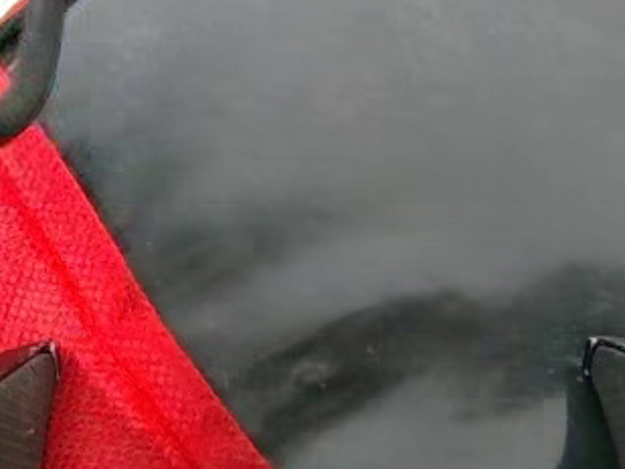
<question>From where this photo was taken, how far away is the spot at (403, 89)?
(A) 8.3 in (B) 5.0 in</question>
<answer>(B) 5.0 in</answer>
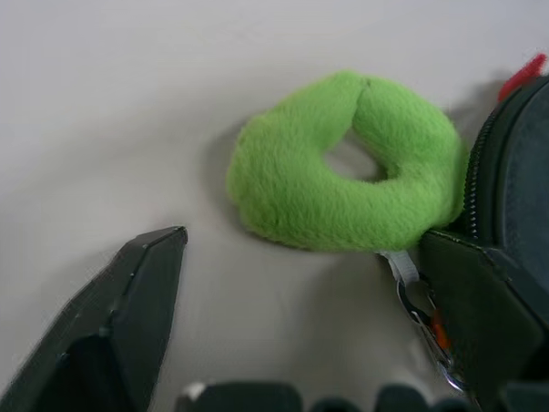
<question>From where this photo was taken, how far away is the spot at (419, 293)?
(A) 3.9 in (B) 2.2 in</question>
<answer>(A) 3.9 in</answer>
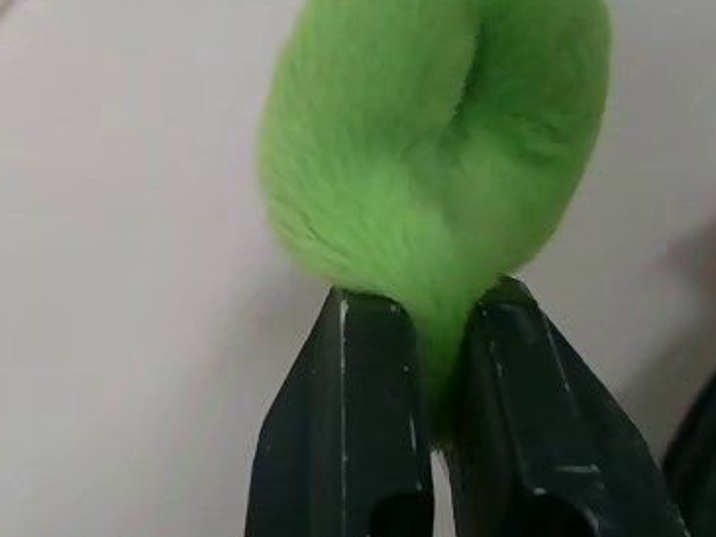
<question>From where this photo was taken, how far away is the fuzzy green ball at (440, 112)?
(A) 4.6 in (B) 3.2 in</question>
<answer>(B) 3.2 in</answer>
